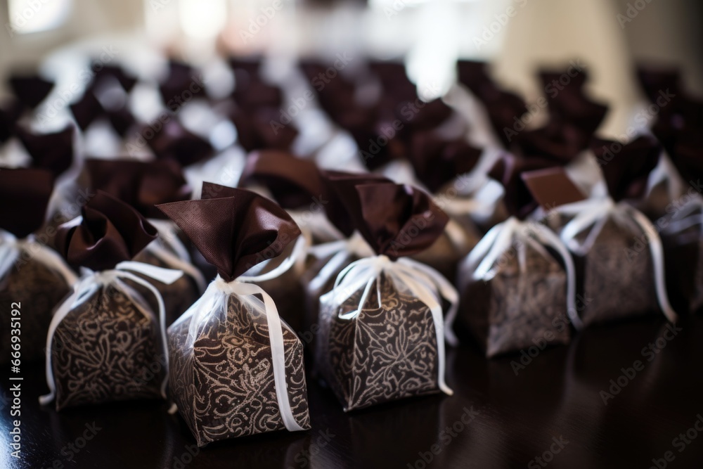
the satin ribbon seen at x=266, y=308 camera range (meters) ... 0.435
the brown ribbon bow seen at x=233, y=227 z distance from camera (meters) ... 0.432
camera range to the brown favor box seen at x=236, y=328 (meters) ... 0.433
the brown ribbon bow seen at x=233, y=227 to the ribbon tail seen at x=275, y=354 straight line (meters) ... 0.059
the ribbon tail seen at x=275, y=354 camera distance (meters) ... 0.428
